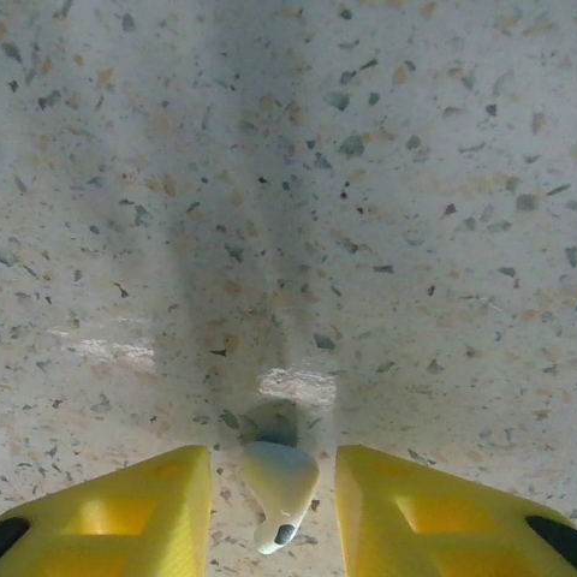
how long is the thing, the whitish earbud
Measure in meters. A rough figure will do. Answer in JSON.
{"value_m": 0.02}
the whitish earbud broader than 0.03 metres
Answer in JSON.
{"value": false}
